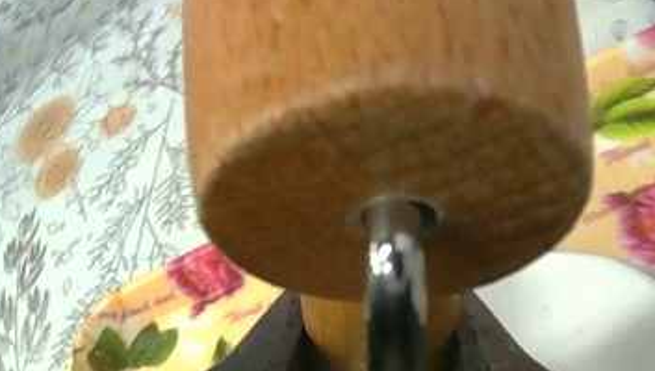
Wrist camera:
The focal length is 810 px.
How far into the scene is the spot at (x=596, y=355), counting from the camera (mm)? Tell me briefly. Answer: The depth of the spot at (x=596, y=355) is 196 mm.
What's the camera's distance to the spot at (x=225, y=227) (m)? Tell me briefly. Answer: Looking through the camera, the spot at (x=225, y=227) is about 0.083 m away.
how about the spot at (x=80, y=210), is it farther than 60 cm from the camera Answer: no
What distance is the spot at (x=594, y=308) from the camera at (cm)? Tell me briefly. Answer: The spot at (x=594, y=308) is at a depth of 20.2 cm.
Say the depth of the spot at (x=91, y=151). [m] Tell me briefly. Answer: The spot at (x=91, y=151) has a depth from the camera of 0.389 m.
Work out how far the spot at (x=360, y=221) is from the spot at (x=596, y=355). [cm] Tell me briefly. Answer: Straight-line distance, the spot at (x=360, y=221) to the spot at (x=596, y=355): 13.6 cm.
